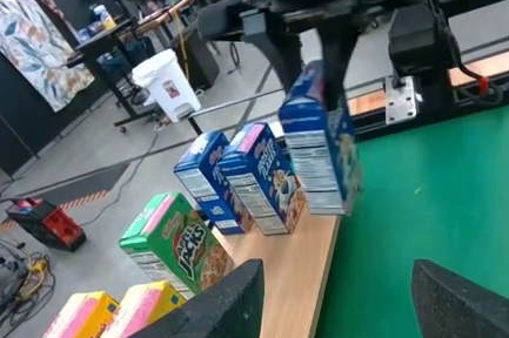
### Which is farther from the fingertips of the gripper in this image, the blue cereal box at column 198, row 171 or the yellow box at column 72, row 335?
the blue cereal box

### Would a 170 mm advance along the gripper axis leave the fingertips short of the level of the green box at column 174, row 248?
yep

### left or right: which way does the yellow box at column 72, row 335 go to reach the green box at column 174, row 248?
right

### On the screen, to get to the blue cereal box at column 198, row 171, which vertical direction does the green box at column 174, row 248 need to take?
up

